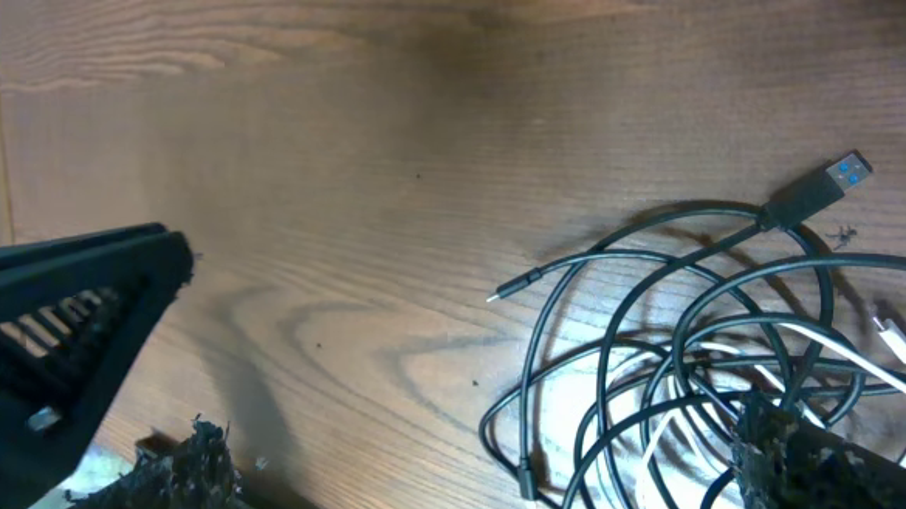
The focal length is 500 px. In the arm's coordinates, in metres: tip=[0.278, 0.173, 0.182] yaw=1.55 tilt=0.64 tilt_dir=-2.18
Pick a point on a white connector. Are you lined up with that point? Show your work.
White connector: at (900, 345)
Spot straight below the gripper: (666, 314)
Error right in the image ≈ 0.093 m
Error up in the image ≈ -0.005 m
Image right, in the arm's axes = (cos(yaw), sin(yaw)) = (cos(1.55), sin(1.55)) = (0.021, 1.000)
Image up, in the arm's axes = (-sin(yaw), cos(yaw)) = (-1.000, 0.021)
Move = error right * image right + error up * image up = 0.093 * (0.021, 1.000) + (-0.005) * (-1.000, 0.021) = (0.007, 0.093) m
Target = tip + move = (0.278, 0.173) + (0.007, 0.093) = (0.285, 0.266) m
Distance to move = sqrt(0.007^2 + 0.093^2) = 0.093 m
Lined up (within 0.02 m)? 0.093 >= 0.02, so no
